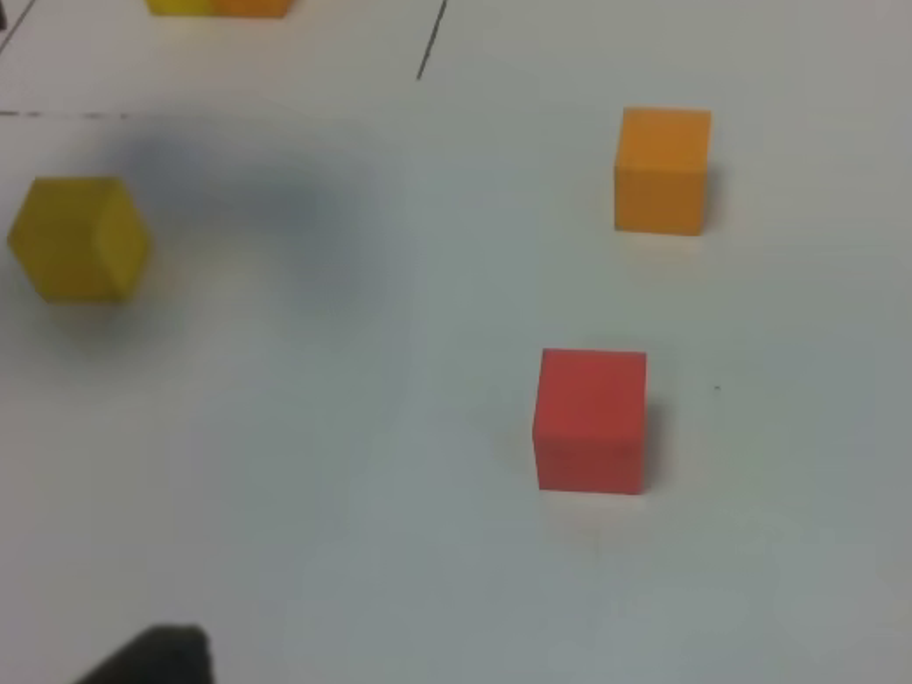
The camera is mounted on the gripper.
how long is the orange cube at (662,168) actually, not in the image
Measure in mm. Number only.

56

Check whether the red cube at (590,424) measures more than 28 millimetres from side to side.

yes

